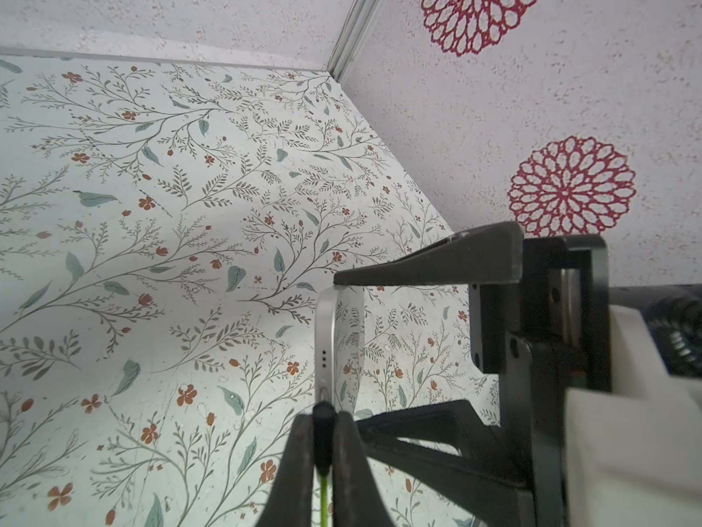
The spot at (x=452, y=356) has a depth from the camera of 42.9 cm.
From the spot at (x=268, y=500) to the spot at (x=452, y=356) it is 40.9 cm.
Checking the spot at (x=109, y=352) against the spot at (x=534, y=106), the one with less depth is the spot at (x=109, y=352).
